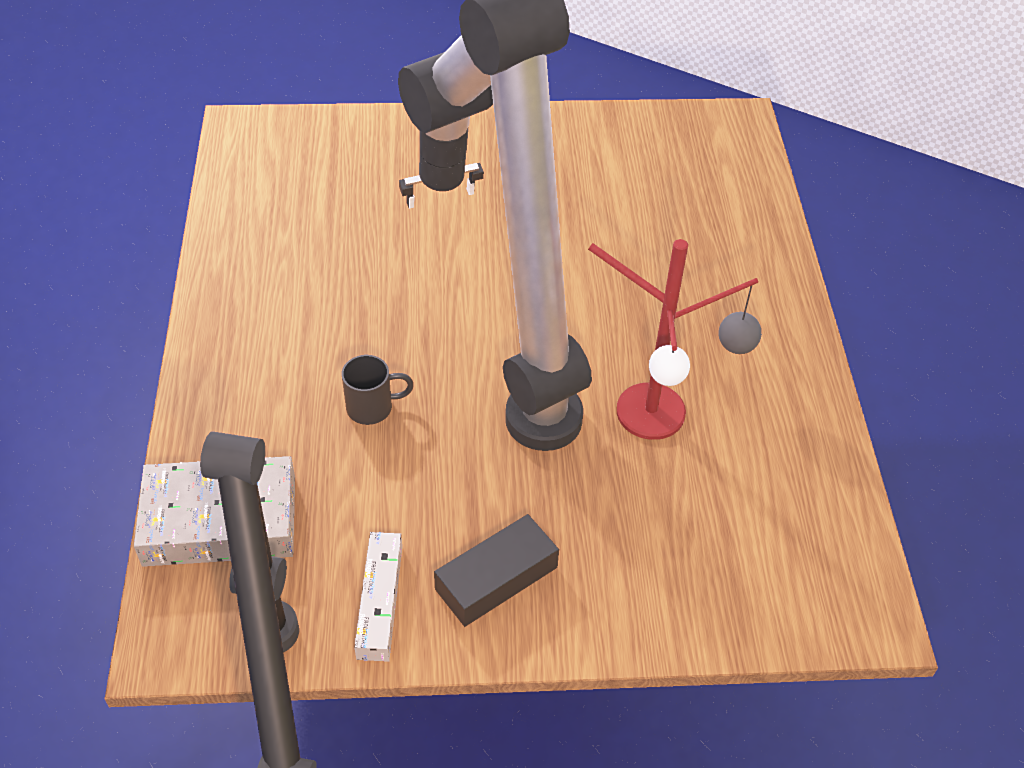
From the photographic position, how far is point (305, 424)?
1.94 meters

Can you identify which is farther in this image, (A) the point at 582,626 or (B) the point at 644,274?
(B) the point at 644,274

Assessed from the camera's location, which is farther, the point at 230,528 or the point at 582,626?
the point at 582,626

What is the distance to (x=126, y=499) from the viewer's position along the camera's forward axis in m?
2.75

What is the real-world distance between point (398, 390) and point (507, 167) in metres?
0.52

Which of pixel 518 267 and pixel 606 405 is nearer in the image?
pixel 518 267

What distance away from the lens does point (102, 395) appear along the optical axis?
2.94m

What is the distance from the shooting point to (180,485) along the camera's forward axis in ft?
5.88

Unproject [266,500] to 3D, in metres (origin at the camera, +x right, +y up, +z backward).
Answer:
(-0.356, -0.169, -1.778)

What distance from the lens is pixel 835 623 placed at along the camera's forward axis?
5.693 feet

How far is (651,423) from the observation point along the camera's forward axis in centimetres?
193.7

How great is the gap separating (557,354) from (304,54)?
92.39 inches

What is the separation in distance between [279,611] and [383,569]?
16.4 centimetres

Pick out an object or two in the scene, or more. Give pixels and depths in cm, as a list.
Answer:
- mug [373,399]: 189.5 cm
- ball [740,333]: 188.5 cm

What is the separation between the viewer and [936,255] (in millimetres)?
3306

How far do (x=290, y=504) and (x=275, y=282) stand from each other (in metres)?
0.50

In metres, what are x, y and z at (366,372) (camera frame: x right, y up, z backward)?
(-0.231, 0.018, -1.949)

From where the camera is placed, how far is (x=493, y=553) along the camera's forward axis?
1.74 m
